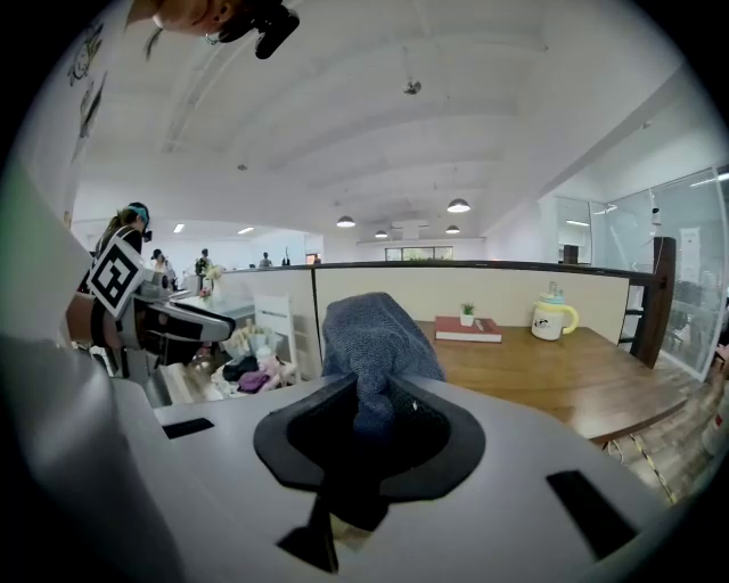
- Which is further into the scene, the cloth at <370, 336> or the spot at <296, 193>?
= spot at <296, 193>
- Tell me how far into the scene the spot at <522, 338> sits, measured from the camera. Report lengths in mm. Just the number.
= 515
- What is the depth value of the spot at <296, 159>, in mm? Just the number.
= 3220
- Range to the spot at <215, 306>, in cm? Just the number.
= 105.5
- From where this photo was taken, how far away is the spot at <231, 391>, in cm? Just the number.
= 64.0
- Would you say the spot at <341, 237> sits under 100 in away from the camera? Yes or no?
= no
